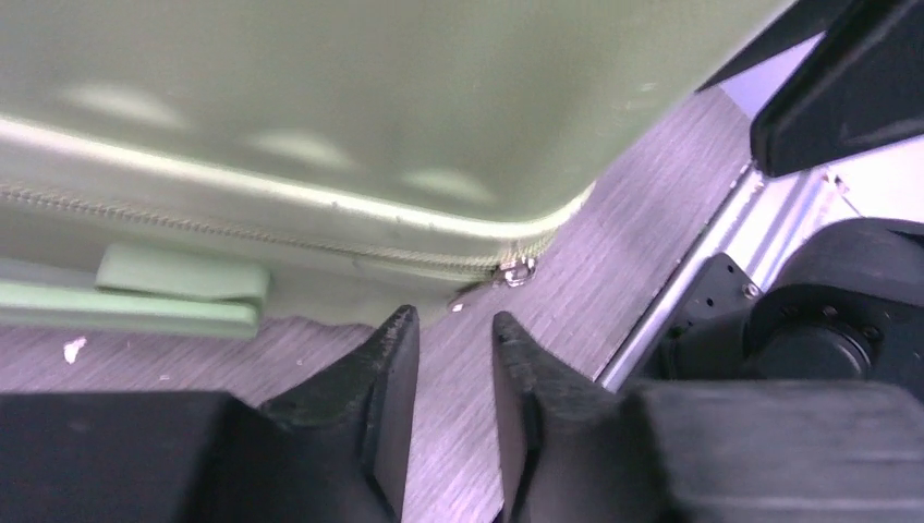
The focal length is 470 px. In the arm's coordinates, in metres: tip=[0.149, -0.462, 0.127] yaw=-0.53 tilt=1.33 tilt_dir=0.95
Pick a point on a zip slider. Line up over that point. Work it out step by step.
Zip slider: at (514, 271)
Spot straight below the gripper: (379, 382)
Gap right in the picture ~ 0.008 m
Gap up in the picture ~ 0.007 m
Picture right, in the arm's axes = (cos(yaw), sin(yaw)) = (cos(-0.53), sin(-0.53)) = (0.863, -0.506)
Picture up, in the arm's axes = (-sin(yaw), cos(yaw)) = (0.506, 0.863)
Move = gap right * picture right + gap up * picture up = 0.008 * (0.863, -0.506) + 0.007 * (0.506, 0.863) = (0.010, 0.002) m
Goal = tip + move = (0.149, -0.462) + (0.010, 0.002) = (0.159, -0.460) m
Distance to move = sqrt(0.010**2 + 0.002**2) = 0.010 m
Lined up before the move (within 0.02 m)? 0.010 < 0.02, so yes
